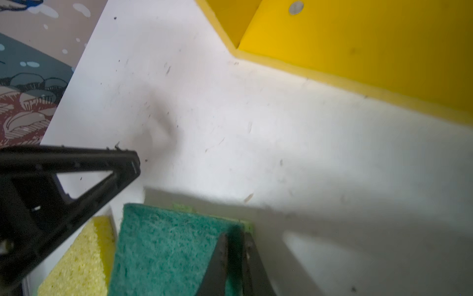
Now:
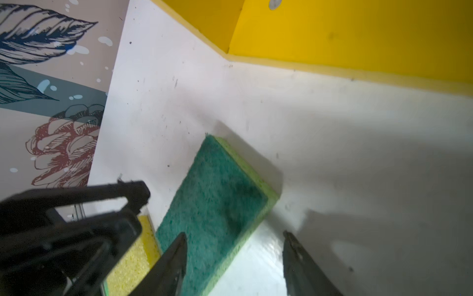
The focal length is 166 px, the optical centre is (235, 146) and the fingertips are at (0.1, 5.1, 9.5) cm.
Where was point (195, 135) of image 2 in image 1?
[185, 130]
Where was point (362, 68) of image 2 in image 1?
[381, 87]
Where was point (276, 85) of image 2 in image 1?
[286, 91]
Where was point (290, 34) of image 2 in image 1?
[309, 42]
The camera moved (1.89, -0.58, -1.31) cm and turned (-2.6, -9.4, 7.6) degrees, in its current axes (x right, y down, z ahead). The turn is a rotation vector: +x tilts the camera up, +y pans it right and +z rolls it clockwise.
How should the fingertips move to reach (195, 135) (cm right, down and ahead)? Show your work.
In image 1: (185, 130)
Lens distortion: small
With the camera's turn undone = (185, 130) rotated by (2.6, 9.4, -7.6) degrees = (211, 128)
Parallax in x = 211 − 195 = 16 px
Pixels from centre = 211 − 235 = -24 px
Depth = (focal length × move right − pixels from centre × move ahead) / parallax = (166 × 1.89 − (-24) × (-1.31)) / 16 = (313.74 − 31.44) / 16 = 282.3 / 16 = 17.6 cm
Right of the camera = (x − centre x) × depth / focal length = (195 − 235) × 17.6 / 166 = -4.2 cm
Down from the camera = (y − centre y) × depth / focal length = (135 − 146) × 17.6 / 166 = -1.2 cm
From the fingertips = (right, down, depth) − fingertips = (-4.2, -1.2, 17.6) − (0.1, 5.1, 9.5) = (-4.3, -6.3, 8.1) cm
Between the fingers? no
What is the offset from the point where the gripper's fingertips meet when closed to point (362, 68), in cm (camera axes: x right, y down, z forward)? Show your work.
In image 1: (381, 87)
Lens distortion: small
With the camera's turn undone = (381, 87) rotated by (2.6, 9.4, -7.6) degrees = (430, 42)
Parallax in x = 430 − 362 = 68 px
Pixels from centre = 430 − 235 = 195 px
Depth = (focal length × move right − pixels from centre × move ahead) / parallax = (166 × 1.89 − 195 × (-1.31)) / 68 = (313.74 − (-255.45)) / 68 = 569.19 / 68 = 8.4 cm
Right of the camera ≈ 6.4 cm
Down from the camera ≈ -3.6 cm
From the fingertips = (right, down, depth) − fingertips = (6.4, -3.6, 8.4) − (0.1, 5.1, 9.5) = (6.3, -8.7, -1.1) cm
Between the fingers? no
